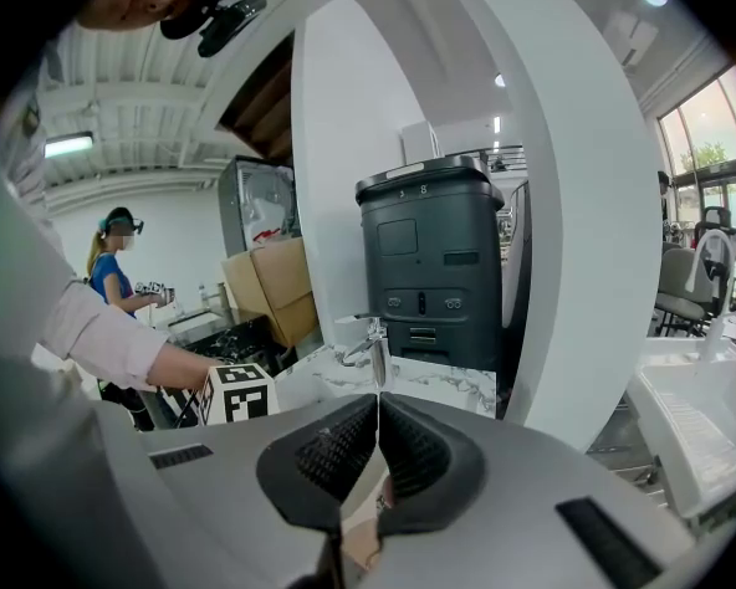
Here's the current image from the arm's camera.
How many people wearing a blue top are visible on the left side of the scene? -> There is one person wearing a blue top.
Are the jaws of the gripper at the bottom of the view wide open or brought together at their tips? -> The gripper's jaws are brought together at their tips.
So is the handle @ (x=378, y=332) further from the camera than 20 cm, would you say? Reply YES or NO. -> YES
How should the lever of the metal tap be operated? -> Move it gently, without forcing it.
